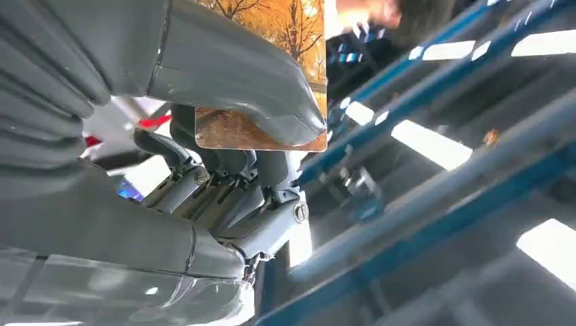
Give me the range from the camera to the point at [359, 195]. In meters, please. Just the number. 2.169
